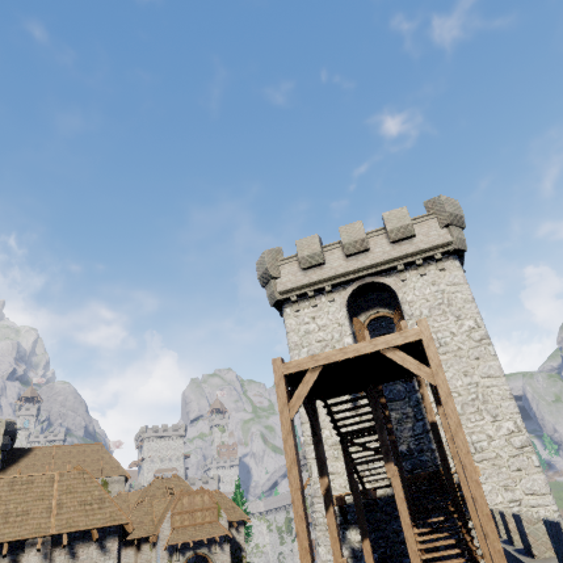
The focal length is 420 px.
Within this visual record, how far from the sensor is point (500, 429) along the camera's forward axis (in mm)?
17109

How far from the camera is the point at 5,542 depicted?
19380mm

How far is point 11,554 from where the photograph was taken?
19623 mm

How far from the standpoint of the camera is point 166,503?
138 feet

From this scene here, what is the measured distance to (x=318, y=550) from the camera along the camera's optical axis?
17.2m

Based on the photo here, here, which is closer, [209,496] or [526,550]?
[526,550]

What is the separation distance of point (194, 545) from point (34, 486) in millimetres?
21626

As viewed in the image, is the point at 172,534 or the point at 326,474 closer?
the point at 326,474

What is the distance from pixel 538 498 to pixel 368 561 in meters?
8.12

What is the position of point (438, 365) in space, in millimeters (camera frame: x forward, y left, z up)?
(9580, -3766, -2012)

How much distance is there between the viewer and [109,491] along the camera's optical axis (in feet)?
191

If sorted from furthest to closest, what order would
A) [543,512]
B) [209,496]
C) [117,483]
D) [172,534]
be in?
[117,483] → [209,496] → [172,534] → [543,512]

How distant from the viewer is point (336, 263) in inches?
912

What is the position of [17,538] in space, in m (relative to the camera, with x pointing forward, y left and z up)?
(19.59, 12.10, -11.97)

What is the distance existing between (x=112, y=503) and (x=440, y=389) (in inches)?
807

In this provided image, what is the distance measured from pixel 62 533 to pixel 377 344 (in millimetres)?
19516

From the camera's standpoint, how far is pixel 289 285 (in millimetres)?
23515

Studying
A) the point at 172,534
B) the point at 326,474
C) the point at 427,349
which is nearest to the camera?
the point at 427,349

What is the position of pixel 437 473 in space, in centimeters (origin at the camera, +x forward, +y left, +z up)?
(1506, -597, -730)

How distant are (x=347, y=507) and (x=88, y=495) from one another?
46.6 ft

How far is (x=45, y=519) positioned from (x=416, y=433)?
1853 cm

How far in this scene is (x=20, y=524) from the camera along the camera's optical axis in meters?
20.3

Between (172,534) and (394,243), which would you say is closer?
(394,243)
